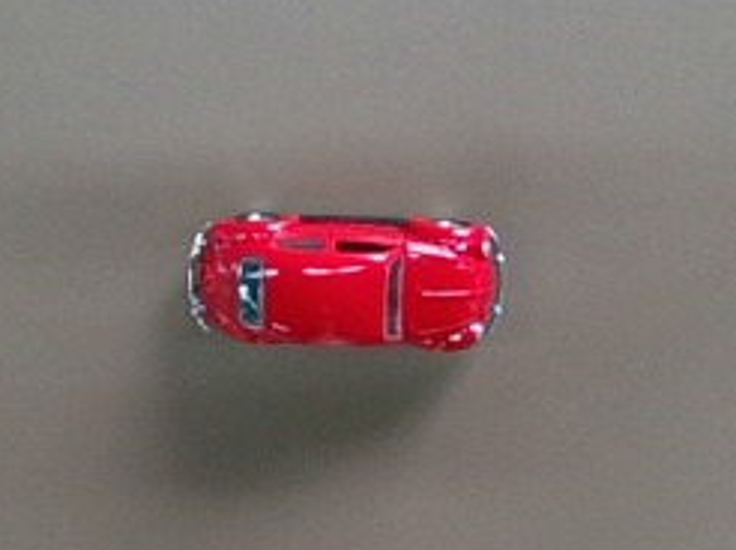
Camera distance of the toy car? A rough figure will do.
=> around 39 centimetres
The toy car width? A rough figure will do.
=> around 5 centimetres
Estimate the physical length of the toy car from the picture. A rough figure will do.
=> around 11 centimetres
